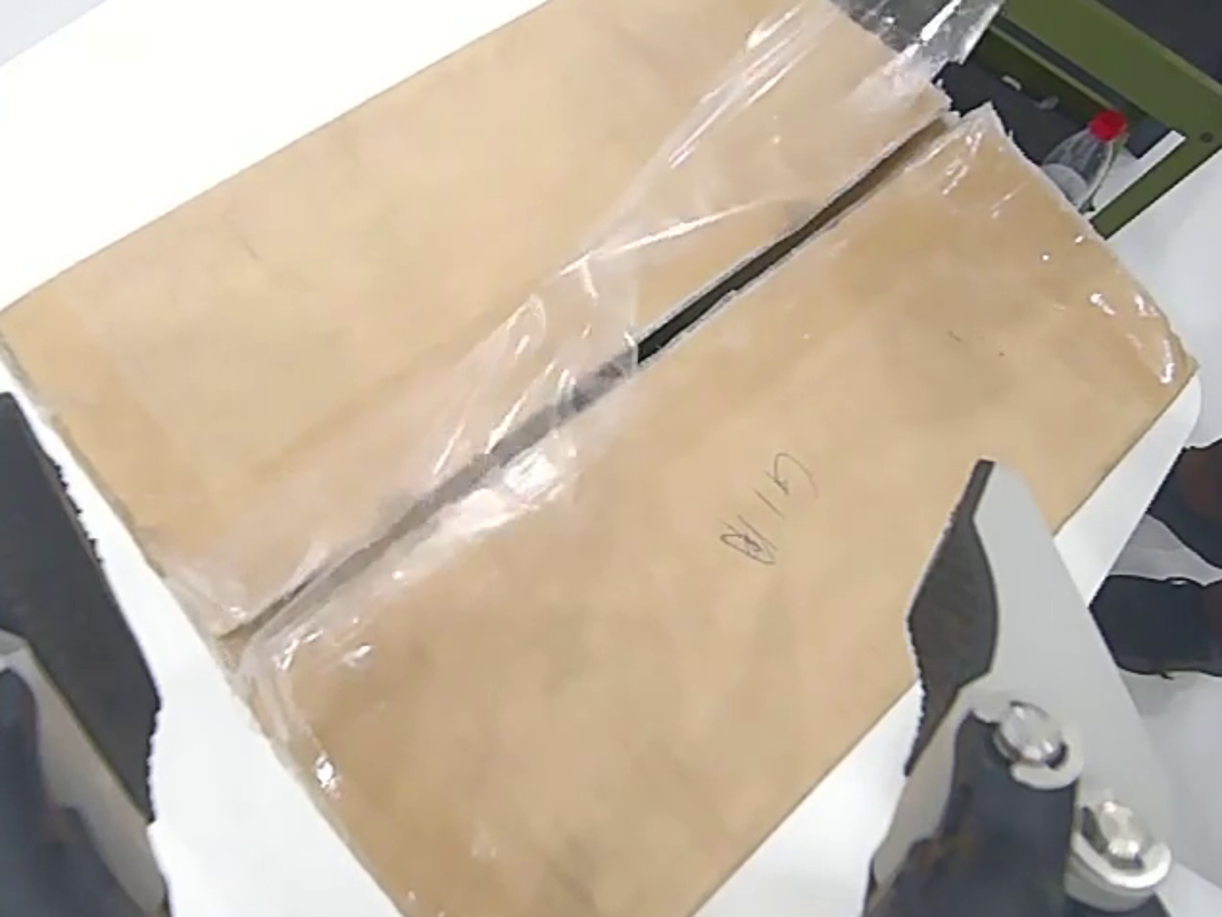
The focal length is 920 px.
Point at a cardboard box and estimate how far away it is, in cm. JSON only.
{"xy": [558, 623], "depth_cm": 24.3}
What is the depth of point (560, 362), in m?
0.272
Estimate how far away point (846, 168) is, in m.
0.316
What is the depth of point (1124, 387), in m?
0.298
